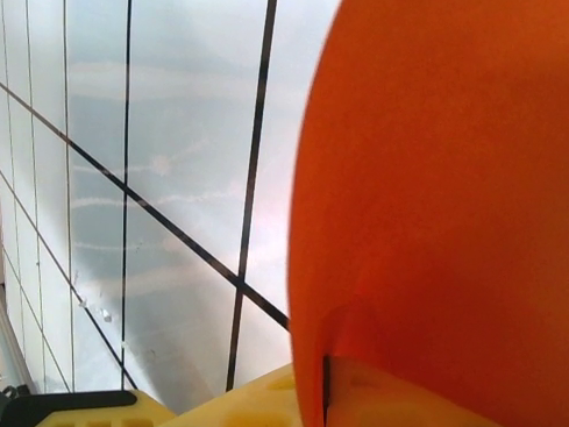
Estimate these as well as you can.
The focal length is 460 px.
From where this photo was taken, how far away is pixel (485, 56)?
Answer: In this image, the depth of pixel (485, 56) is roughly 7.4 centimetres.
What is the depth value of pixel (153, 222)?
Answer: Looking through the camera, pixel (153, 222) is about 19.5 centimetres away.
Not the pixel distance, the real one: how far is pixel (274, 349) from pixel (142, 18)?
Answer: Measured point to point, pixel (274, 349) and pixel (142, 18) are 13.6 centimetres apart.
How far back from the lens is pixel (142, 18)?
Answer: Looking through the camera, pixel (142, 18) is about 18.3 centimetres away.
How far does pixel (485, 56) sit from pixel (528, 76)?
Answer: The estimated distance from pixel (485, 56) to pixel (528, 76) is 0.8 centimetres.
Give me the range from the camera to pixel (278, 353).
Answer: From the lens, pixel (278, 353) is about 13.3 centimetres away.
Estimate depth: pixel (284, 71).
Answer: Measured from the camera, pixel (284, 71) is 11.7 centimetres away.
